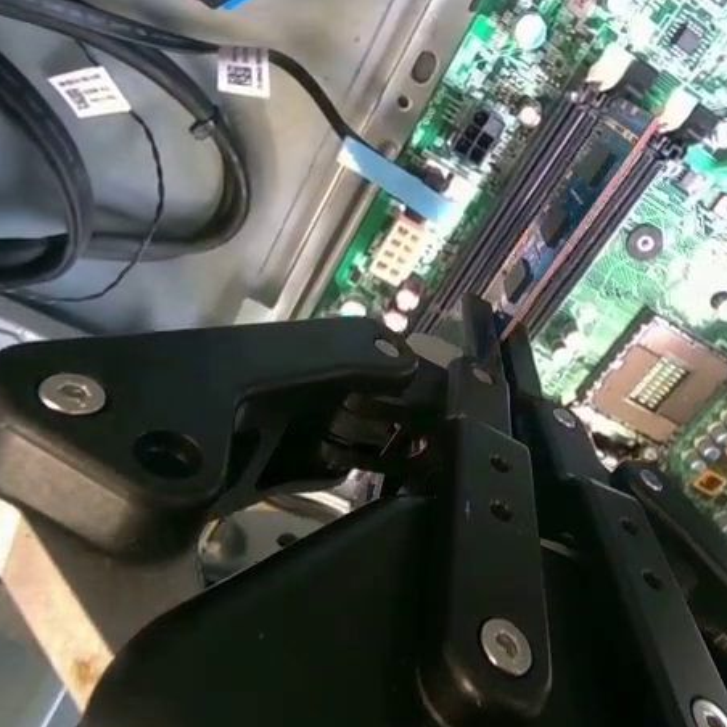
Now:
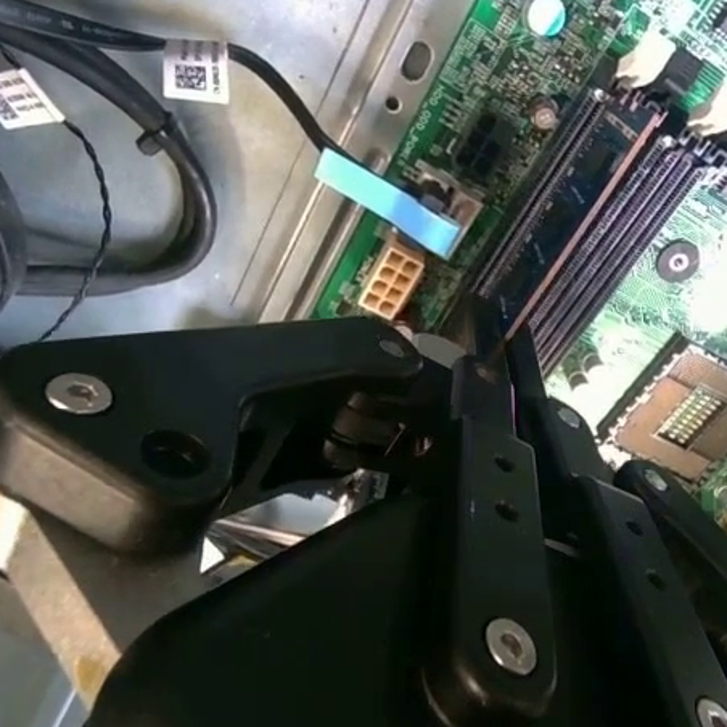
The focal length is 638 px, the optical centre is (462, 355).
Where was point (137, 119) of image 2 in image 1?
[191, 110]
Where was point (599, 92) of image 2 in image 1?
[574, 95]
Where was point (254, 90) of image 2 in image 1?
[289, 88]
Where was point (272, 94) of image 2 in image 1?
[304, 91]
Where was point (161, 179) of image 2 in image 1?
[205, 162]
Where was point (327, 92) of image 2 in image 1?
[349, 91]
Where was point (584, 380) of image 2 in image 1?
[563, 345]
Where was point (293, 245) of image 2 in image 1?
[316, 220]
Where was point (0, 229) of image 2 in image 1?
[77, 199]
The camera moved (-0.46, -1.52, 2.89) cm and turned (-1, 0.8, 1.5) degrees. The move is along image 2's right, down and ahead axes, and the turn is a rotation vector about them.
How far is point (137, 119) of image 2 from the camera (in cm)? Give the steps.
Match in image 1: (191, 110)
Lens distortion: small
With the camera's turn undone = (191, 110) rotated by (1, -0.8, -1.5) degrees = (172, 103)
Parallax in x = 172 - 137 = 35 px
Pixels from centre = 172 - 462 = -290 px
Depth = (focal length * move right - pixels from centre * move ahead) / parallax = (638 * (-0.46) - (-290) * 2.89) / 35 = (-293.48 - (-838.1)) / 35 = 544.62 / 35 = 15.6 cm
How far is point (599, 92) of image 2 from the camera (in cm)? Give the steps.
Match in image 1: (574, 95)
Lens distortion: small
With the camera's turn undone = (574, 95) rotated by (1, -0.8, -1.5) degrees = (559, 80)
Parallax in x = 559 - 599 = -40 px
Pixels from centre = 559 - 462 = 97 px
Depth = (focal length * move right - pixels from centre * move ahead) / parallax = (638 * (-0.46) - 97 * 2.89) / (-40) = (-293.48 - 280.33) / (-40) = -573.81 / (-40) = 14.3 cm
